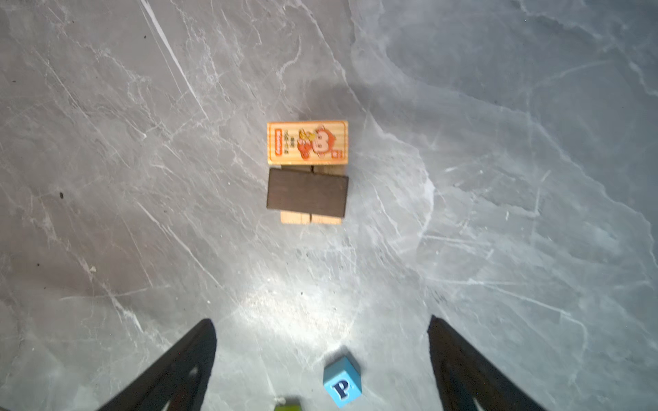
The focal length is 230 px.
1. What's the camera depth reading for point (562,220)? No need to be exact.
0.22 metres
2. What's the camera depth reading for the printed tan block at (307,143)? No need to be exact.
0.17 metres
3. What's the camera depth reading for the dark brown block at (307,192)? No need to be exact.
0.17 metres
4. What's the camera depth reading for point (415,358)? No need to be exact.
0.24 metres
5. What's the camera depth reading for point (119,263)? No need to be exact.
0.25 metres
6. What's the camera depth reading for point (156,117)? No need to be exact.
0.24 metres
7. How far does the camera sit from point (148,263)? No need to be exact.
0.25 metres
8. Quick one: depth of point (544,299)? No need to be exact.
0.22 metres
